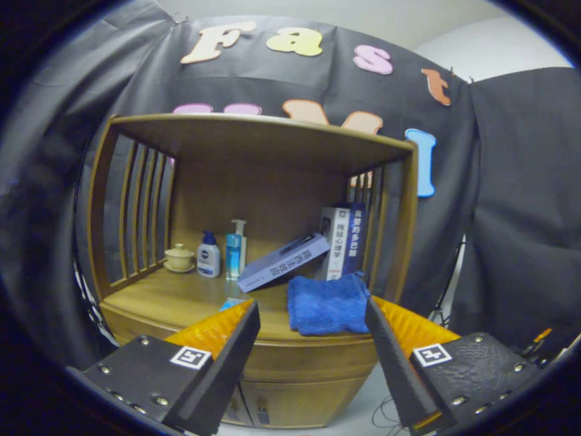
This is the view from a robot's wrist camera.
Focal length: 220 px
[request] So how far away from us is the dark-blue cap at (x=209, y=238) in this picture? Report lengths in cm.
[reply] Roughly 54.7 centimeters
[request] Check if the light-blue pump bottle at (x=235, y=250) is closer to camera than the spot at (x=458, y=132).
[reply] Yes
[request] How far is the saucer at (x=179, y=270) from where the picture was taken? Report lengths in cm.
[reply] Roughly 52.4 centimeters
